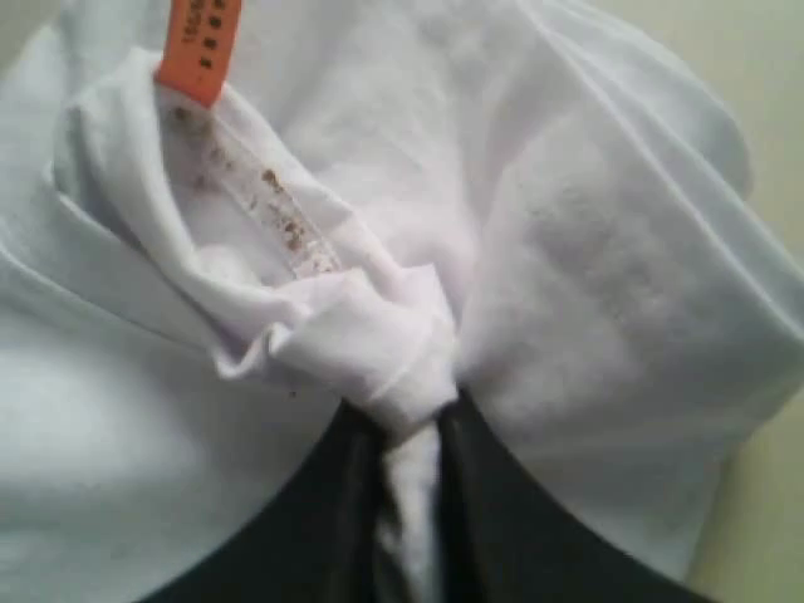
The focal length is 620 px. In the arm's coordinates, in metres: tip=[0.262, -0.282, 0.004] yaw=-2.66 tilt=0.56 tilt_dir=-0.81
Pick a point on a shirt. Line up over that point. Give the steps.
Shirt: at (377, 338)
Where the gripper would land: (408, 438)
Offset right in the image: about -0.003 m
Offset up in the image: about 0.018 m
Image right, in the arm's axes = (cos(yaw), sin(yaw)) = (cos(-2.66), sin(-2.66)) = (-0.886, -0.463)
Image up, in the arm's axes = (-sin(yaw), cos(yaw)) = (0.463, -0.886)
Move = offset right * image right + offset up * image up = -0.003 * (-0.886, -0.463) + 0.018 * (0.463, -0.886) = (0.011, -0.015) m
Goal = tip + move = (0.262, -0.282) + (0.011, -0.015) = (0.273, -0.297) m
Length of the move = sqrt(0.011^2 + (-0.015)^2) = 0.019 m
Lined up before the move (within 0.02 m)? 0.019 < 0.02, so yes
